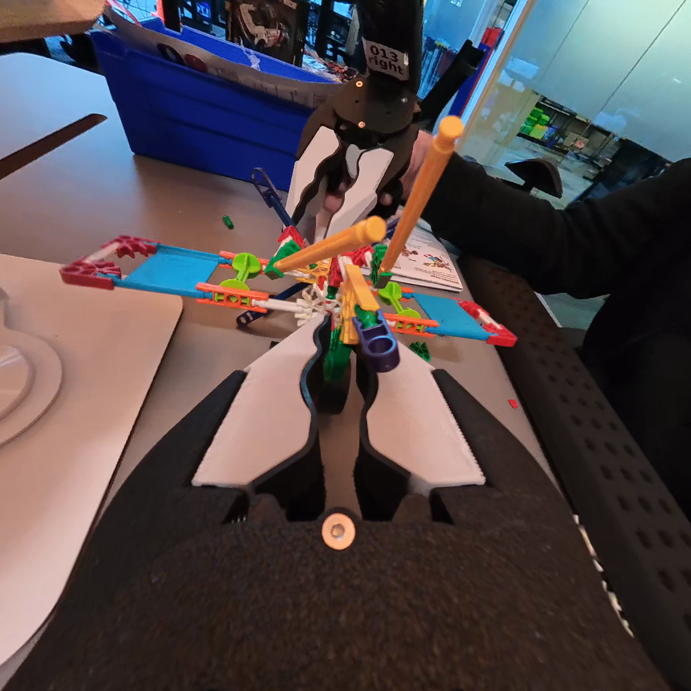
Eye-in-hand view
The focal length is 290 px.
Operator: Between point <316, 20> and point <438, 456>, which is further from where the shot was taken?
Robot: Point <316, 20>
Operator: Pick the nearer of point <501, 149> and point <612, 72>.
Robot: Point <612, 72>
Operator: Is point <166, 131> more in the foreground than point <541, 65>? True or false?
Robot: True
Operator: Need depth of point <322, 89> from the camera. Report lengths in cm. Say it as you would aloud.
Robot: Thirty centimetres
Operator: How long would a straight line from point <501, 149> to point <166, 131> be (cm)? Say it as you would aloud.
Robot: Four hundred seventy-two centimetres
